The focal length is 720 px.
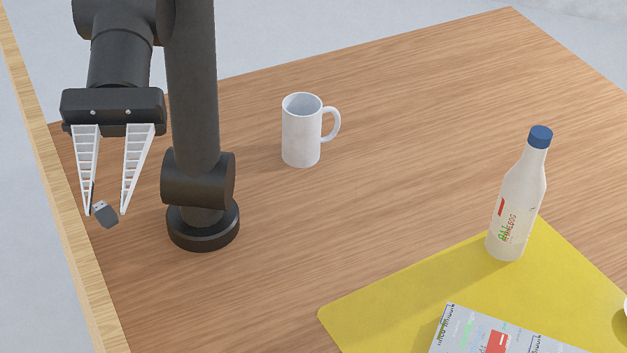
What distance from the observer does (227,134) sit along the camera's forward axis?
1289mm

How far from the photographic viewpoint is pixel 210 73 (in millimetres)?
922

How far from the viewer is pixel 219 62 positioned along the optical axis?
2.877m

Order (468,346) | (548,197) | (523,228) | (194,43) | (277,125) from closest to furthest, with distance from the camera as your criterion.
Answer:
(194,43) → (468,346) → (523,228) → (548,197) → (277,125)

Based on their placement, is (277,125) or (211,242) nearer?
(211,242)

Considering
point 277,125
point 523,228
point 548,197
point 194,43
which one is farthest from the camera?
point 277,125

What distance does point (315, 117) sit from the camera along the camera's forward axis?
1166 mm

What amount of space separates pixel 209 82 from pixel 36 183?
1.618m

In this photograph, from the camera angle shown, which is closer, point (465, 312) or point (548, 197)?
point (465, 312)

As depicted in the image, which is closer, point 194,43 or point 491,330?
point 194,43

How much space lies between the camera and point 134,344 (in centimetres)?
96.5

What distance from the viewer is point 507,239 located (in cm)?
106.0

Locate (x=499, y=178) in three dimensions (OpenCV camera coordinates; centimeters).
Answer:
(31.9, 0.4, 122.9)

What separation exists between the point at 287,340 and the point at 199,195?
0.778 feet

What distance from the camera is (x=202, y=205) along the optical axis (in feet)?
3.385

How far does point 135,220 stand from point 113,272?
10.4 cm

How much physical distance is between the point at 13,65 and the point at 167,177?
25.2 centimetres

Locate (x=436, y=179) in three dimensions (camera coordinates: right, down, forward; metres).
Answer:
(0.210, 0.005, 1.222)

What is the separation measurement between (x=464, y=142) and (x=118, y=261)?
25.08 inches

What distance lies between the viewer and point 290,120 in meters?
1.167

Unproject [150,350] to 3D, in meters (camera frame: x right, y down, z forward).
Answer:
(-0.218, 0.233, 0.958)

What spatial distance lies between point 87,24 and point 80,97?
0.410 ft

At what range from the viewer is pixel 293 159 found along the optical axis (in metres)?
1.221
